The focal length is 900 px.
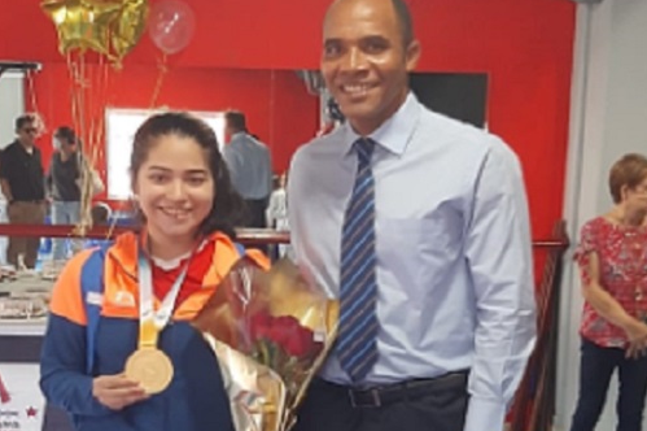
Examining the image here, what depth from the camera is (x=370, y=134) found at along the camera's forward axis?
5.55 feet

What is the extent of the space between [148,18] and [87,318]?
3.20 m

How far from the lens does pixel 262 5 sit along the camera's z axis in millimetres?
4961

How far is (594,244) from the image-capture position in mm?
3494

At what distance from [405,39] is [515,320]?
1.77 feet

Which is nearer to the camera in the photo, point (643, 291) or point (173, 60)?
point (643, 291)

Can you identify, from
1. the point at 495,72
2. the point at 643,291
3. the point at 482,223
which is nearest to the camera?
the point at 482,223

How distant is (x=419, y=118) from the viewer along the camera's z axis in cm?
169

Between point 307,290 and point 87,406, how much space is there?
46cm

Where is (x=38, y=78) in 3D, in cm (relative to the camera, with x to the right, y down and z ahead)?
(-163, -78, 511)

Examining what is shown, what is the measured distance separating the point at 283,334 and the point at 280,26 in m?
3.63

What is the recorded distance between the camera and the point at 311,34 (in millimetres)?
4989

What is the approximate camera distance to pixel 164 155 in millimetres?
1678

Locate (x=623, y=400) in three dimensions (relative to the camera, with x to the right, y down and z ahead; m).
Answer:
(1.20, 0.74, 3.60)

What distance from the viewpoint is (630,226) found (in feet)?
11.5

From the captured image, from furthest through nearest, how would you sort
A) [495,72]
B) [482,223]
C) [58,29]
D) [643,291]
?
[495,72] → [58,29] → [643,291] → [482,223]

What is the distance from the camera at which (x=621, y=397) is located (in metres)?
3.59

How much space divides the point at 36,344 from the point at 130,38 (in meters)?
1.67

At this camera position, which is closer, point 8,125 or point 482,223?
point 482,223

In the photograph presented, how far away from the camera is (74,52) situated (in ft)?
15.5

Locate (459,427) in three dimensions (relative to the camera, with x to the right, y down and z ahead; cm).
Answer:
(26, 40, 168)

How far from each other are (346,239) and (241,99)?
358cm

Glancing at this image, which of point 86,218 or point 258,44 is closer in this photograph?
point 86,218
